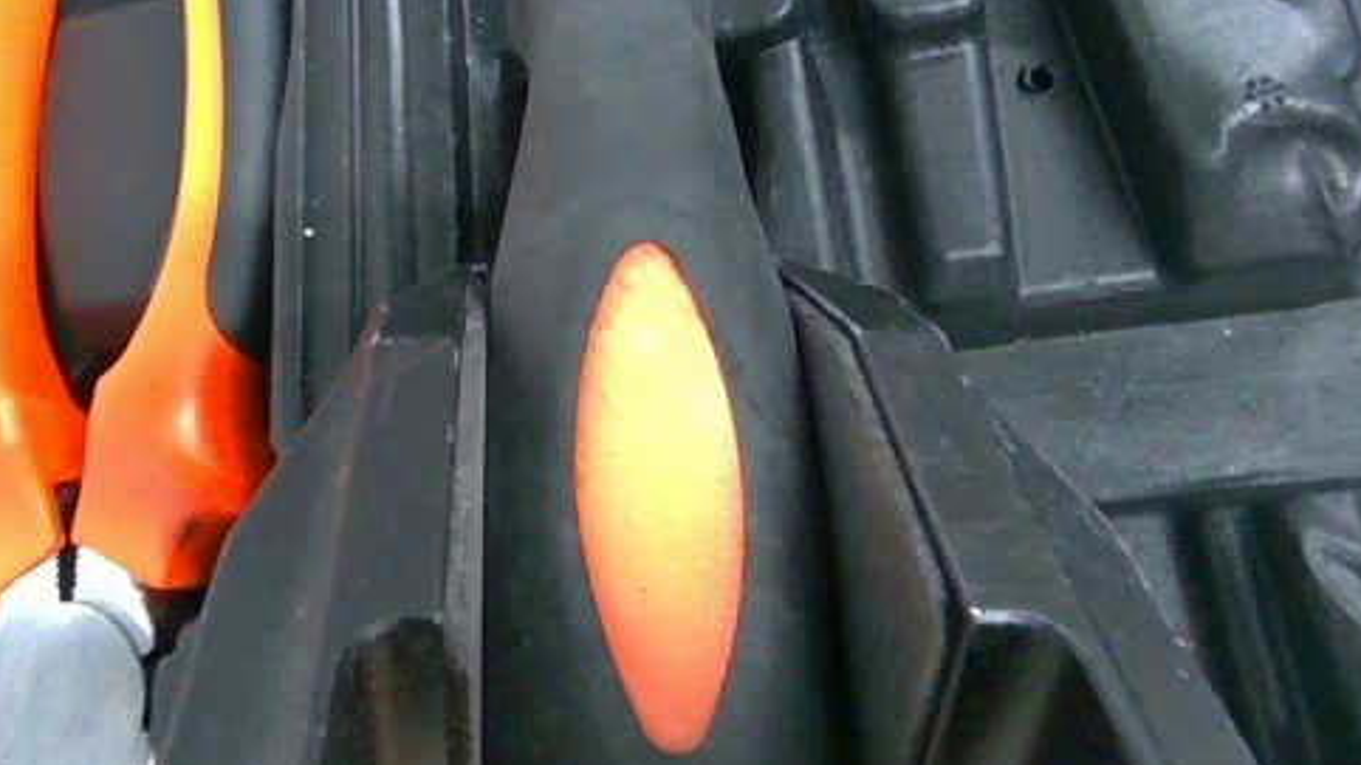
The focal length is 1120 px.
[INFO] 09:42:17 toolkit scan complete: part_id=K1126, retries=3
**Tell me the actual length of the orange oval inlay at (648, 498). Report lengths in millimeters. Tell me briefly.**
Approximately 33 millimetres.

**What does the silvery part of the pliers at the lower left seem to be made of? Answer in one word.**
Metal

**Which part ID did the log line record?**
Part ID K1126

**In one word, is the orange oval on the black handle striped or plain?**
Plain

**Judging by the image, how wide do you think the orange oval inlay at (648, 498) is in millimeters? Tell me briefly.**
About 11 millimetres across.

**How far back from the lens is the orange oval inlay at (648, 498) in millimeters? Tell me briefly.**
Close to 69 millimetres.

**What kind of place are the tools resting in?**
A black molded tool case

